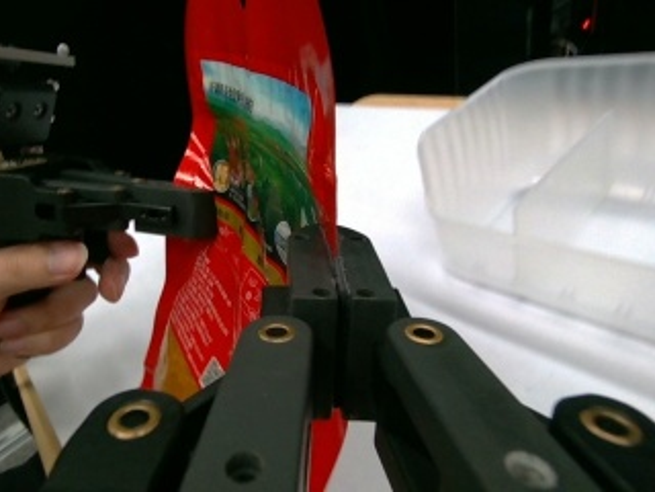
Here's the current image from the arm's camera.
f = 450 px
The point at (348, 257) — depth in centimetres?
The point at (348, 257) lies at roughly 9.7cm from the camera.
The point at (465, 298) — depth in centimetres?
The point at (465, 298) lies at roughly 28.2cm from the camera.
The point at (119, 218) — depth in centimetres?
The point at (119, 218) lies at roughly 19.6cm from the camera.
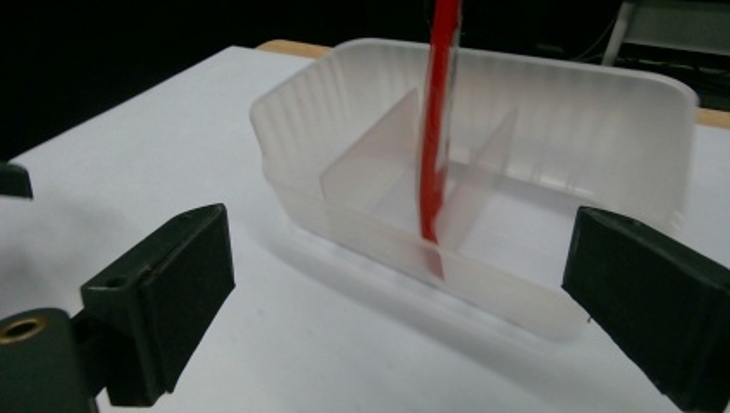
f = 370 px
The point at (191, 312) — depth in centimetres?
The point at (191, 312) lies at roughly 7.5cm from the camera.
The point at (272, 105) — depth in centimetres?
The point at (272, 105) lies at roughly 25.9cm from the camera.
The point at (489, 231) — depth in centimetres?
The point at (489, 231) lies at roughly 26.0cm from the camera.
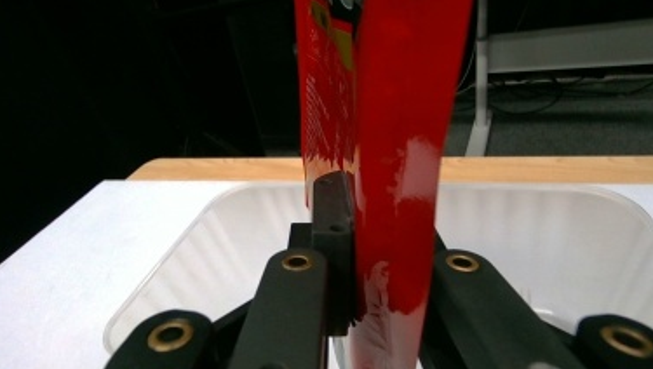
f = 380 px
The point at (176, 147) — depth in centimetres?
The point at (176, 147) lies at roughly 142.6cm from the camera.
The point at (230, 298) — depth in centimetres?
The point at (230, 298) lies at roughly 25.6cm from the camera.
The point at (533, 159) — depth in centimetres?
The point at (533, 159) lies at roughly 37.8cm from the camera.
